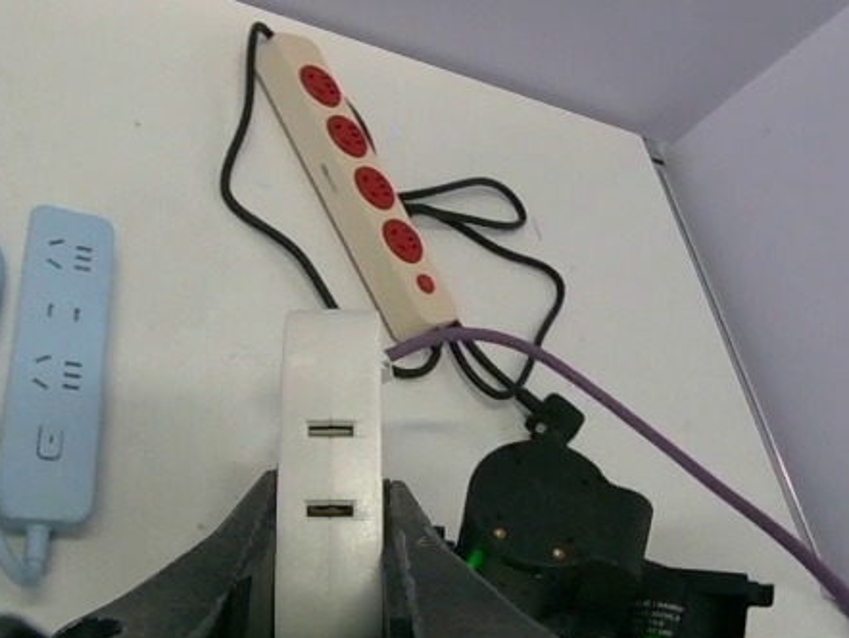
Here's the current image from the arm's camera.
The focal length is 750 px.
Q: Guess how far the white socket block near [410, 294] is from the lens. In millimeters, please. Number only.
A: 516
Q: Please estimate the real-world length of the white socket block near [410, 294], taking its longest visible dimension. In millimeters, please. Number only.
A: 245
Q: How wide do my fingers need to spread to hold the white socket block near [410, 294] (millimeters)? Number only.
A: 48
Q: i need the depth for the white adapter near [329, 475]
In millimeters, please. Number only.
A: 114
